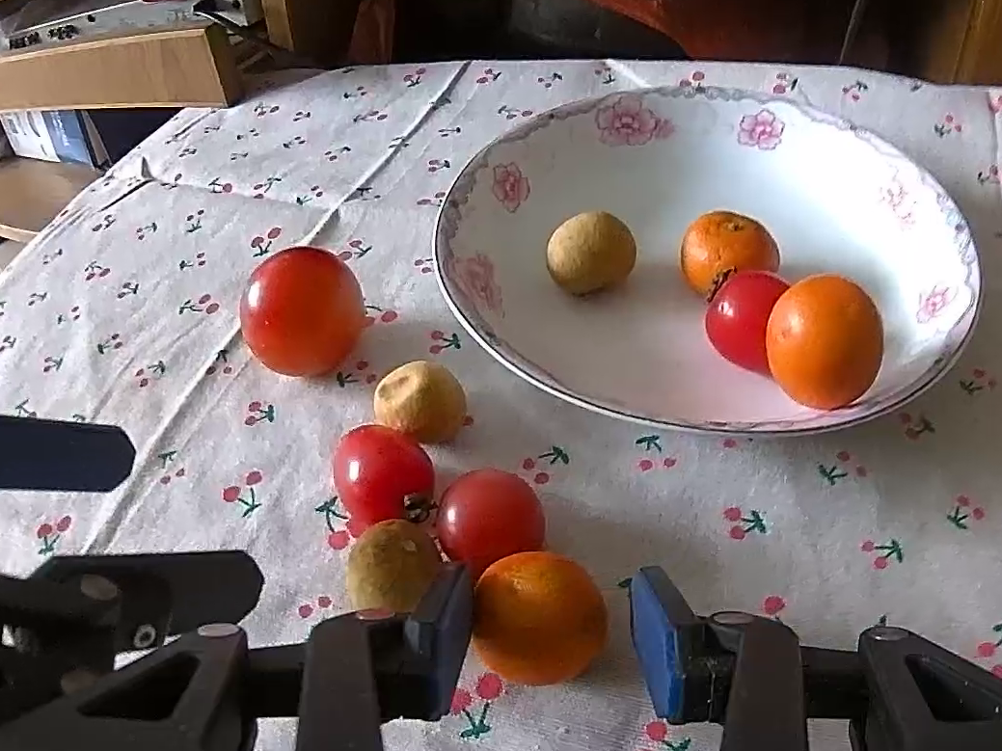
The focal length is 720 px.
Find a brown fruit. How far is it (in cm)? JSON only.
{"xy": [392, 567], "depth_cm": 16.9}
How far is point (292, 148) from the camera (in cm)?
34.1
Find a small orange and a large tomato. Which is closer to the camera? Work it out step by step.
Small orange: pixel (538, 617), depth ≈ 13.3 cm
Large tomato: pixel (301, 311), depth ≈ 21.6 cm
Comparison: 13.3 < 21.6
Closer to the camera: small orange
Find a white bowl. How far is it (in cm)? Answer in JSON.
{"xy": [943, 227], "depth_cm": 21.9}
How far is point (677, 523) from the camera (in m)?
0.195
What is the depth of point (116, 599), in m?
0.105
